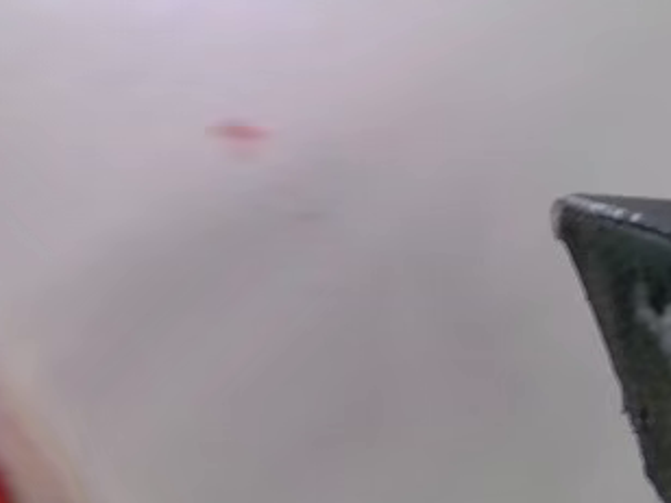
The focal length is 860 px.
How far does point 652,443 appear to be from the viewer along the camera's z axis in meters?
0.089

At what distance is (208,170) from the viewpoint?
0.205 m

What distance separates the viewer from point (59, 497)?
0.532 ft

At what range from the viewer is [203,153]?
20.7 cm

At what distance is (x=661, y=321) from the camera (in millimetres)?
84

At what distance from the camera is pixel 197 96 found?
0.708 ft

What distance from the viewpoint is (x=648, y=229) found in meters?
0.086
